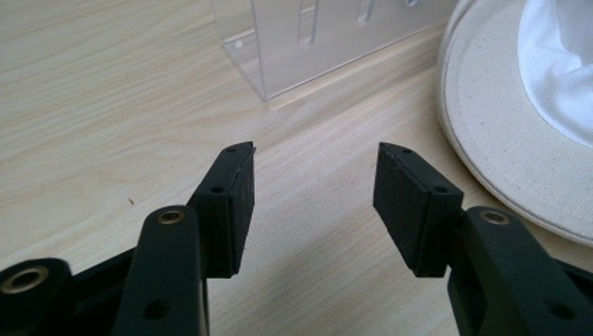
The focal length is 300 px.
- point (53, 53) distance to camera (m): 0.206
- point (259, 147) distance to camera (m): 0.164
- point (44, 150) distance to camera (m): 0.164
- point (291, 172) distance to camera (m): 0.155
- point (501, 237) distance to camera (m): 0.065
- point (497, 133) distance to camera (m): 0.152
